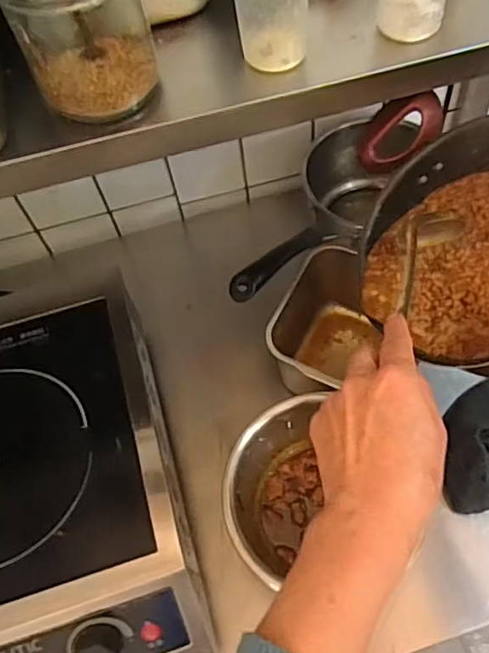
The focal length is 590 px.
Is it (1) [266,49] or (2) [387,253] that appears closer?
(1) [266,49]

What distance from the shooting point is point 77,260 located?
89.7 cm

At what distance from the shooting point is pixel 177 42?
47.3 centimetres

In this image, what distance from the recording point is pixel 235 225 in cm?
89.5

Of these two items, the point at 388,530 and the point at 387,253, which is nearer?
the point at 388,530

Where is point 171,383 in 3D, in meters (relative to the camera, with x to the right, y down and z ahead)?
(-0.091, 0.071, 0.749)

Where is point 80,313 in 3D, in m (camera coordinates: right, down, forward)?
(-0.177, -0.014, 0.654)

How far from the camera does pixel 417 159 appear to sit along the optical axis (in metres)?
0.527

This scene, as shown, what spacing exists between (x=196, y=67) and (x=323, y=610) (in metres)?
0.410

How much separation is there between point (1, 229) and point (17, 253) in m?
0.046

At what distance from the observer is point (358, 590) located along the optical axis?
292mm

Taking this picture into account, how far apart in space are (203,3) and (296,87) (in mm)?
100

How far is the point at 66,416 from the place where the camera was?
606mm

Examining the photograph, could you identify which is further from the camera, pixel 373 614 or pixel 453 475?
pixel 453 475

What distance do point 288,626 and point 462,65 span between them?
442 millimetres

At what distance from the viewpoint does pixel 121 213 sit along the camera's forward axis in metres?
0.840

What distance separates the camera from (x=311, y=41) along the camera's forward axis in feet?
1.590

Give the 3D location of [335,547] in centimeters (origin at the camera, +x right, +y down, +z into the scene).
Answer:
(4.8, 11.5, 30.8)

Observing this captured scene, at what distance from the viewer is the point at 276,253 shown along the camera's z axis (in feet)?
2.163

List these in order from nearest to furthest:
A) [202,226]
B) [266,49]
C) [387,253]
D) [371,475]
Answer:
1. [371,475]
2. [266,49]
3. [387,253]
4. [202,226]

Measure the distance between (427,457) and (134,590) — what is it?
0.323 metres

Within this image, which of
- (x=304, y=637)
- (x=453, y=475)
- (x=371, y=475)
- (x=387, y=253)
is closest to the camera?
(x=304, y=637)

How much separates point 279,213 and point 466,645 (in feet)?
3.116
